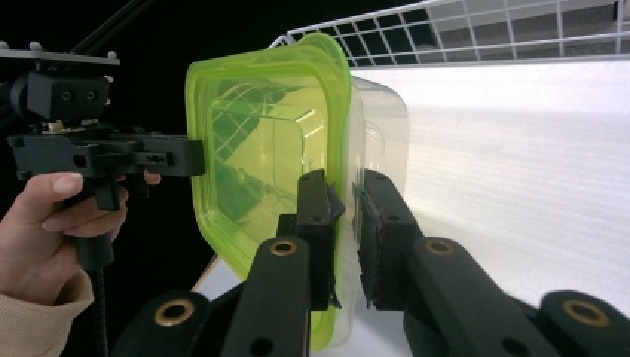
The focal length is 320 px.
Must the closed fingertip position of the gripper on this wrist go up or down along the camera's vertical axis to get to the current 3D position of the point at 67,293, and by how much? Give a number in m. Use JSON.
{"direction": "down", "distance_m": 0.100}

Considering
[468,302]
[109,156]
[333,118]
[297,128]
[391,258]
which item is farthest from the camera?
[109,156]

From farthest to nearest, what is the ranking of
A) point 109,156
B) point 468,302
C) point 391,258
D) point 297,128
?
point 109,156 > point 297,128 > point 391,258 > point 468,302

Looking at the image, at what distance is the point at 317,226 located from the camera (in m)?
0.074

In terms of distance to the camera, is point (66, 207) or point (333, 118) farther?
point (66, 207)

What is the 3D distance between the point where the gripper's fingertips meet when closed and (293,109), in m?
0.076

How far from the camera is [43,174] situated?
0.682 ft

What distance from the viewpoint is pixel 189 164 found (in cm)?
22.5

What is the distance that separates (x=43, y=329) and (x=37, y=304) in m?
0.023

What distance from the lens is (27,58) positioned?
213 mm

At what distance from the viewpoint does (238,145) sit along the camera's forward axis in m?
0.207

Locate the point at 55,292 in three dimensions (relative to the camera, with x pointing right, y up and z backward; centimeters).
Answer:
(-22.4, -9.9, -27.8)

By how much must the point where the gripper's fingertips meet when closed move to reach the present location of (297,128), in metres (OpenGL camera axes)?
(-0.018, 0.033, -0.060)

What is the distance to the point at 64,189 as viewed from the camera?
0.205 m

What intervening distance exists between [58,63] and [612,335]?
300 mm

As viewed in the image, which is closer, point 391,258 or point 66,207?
point 391,258

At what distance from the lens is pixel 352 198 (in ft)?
0.327

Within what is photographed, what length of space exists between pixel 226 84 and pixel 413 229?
0.529ft

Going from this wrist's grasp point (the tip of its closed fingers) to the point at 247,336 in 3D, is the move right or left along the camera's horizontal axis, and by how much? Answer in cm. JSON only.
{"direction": "left", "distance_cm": 1.8}

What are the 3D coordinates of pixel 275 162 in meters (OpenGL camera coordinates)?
(-0.023, 0.009, -0.189)

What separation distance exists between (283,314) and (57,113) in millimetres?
251

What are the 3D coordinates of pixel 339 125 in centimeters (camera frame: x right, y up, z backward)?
(0.8, 1.6, -9.7)

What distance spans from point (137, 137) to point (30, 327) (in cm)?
18.8

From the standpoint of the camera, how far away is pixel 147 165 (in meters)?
0.226

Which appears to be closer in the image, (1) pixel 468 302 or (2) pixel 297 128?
(1) pixel 468 302

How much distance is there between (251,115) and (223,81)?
3.0cm

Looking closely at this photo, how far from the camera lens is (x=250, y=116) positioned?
0.632ft
